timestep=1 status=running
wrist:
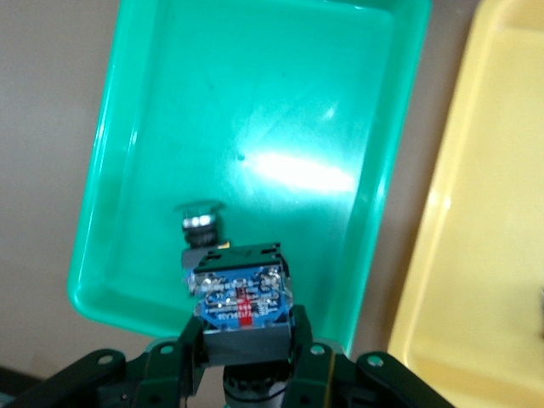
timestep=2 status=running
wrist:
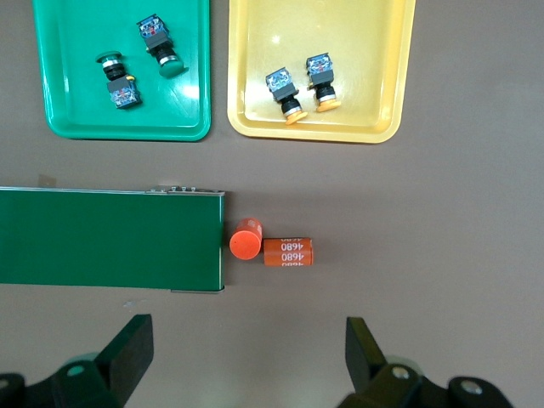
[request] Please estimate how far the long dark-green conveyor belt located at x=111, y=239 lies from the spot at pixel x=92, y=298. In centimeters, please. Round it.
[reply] 18 cm
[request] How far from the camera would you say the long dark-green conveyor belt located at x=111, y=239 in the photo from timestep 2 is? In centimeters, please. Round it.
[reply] 49 cm
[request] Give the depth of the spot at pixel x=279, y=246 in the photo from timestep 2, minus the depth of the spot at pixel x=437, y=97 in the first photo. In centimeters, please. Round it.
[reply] 26 cm
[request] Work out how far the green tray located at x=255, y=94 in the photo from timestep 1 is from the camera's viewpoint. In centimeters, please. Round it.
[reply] 29 cm
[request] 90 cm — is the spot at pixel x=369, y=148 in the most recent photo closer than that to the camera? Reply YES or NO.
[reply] YES
